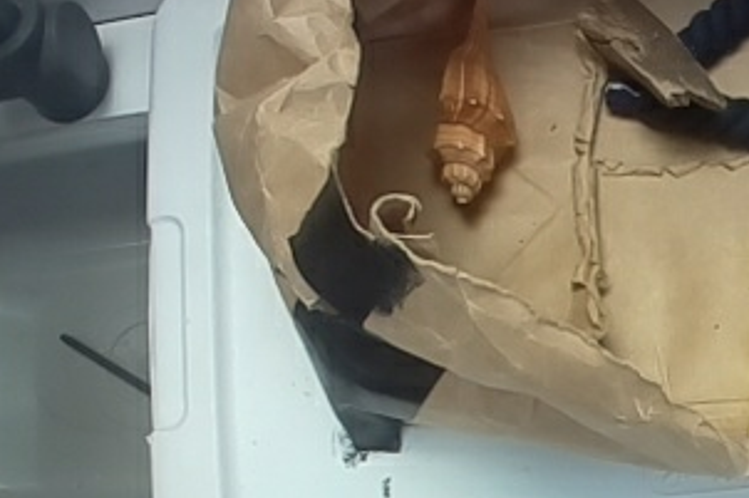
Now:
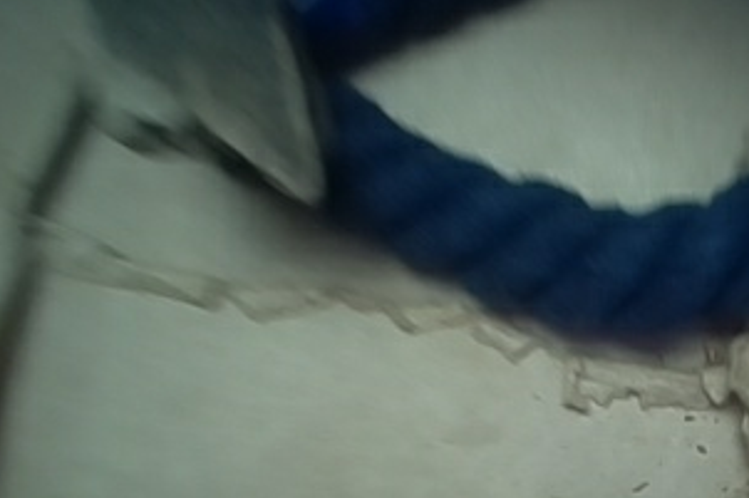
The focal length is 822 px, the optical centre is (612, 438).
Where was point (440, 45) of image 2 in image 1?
[715, 68]
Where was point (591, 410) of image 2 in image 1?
out of view
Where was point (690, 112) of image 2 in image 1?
out of view
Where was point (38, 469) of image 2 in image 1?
[610, 245]
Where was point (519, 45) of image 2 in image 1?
[744, 62]
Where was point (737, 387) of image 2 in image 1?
out of view
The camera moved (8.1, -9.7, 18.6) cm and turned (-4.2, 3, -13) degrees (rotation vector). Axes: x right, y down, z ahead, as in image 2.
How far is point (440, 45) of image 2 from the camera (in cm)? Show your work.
In image 1: (715, 68)
Lens distortion: too large to triangulate
Depth ≈ 11.3 cm
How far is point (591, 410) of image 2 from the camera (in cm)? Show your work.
In image 1: out of view, so can't triangulate
Depth ≈ 11.3 cm
